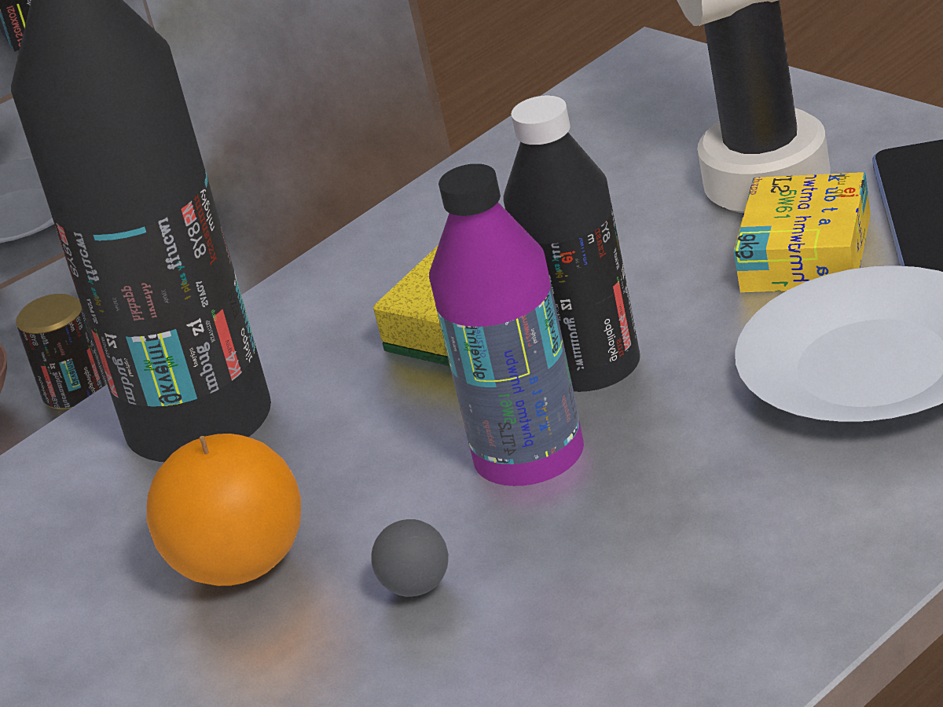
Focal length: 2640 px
Figure out the depth difference between the spot at x=254, y=292 and the closer spot at x=533, y=454
Answer:
0.8 feet.
How far from the camera would you say the ball at pixel x=409, y=558 is?
Answer:
4.4 feet.
From the camera, how far is the spot at x=398, y=166?
Answer:
8.9 feet.
